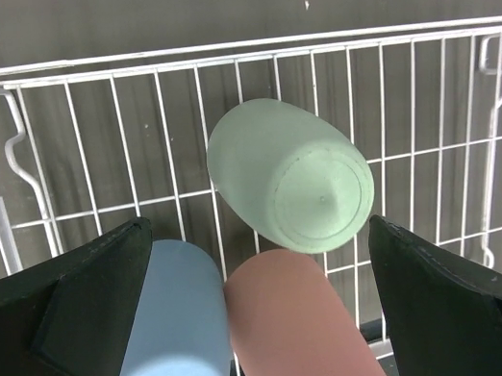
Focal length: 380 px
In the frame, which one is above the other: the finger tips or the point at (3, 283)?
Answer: The finger tips
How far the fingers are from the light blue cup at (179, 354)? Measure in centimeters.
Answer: 7.2
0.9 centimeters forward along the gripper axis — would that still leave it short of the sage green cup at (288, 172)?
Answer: Yes
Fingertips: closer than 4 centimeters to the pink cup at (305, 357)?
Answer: No
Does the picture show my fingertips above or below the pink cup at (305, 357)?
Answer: Above
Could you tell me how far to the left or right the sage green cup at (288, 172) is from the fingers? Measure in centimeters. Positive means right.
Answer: 1.2
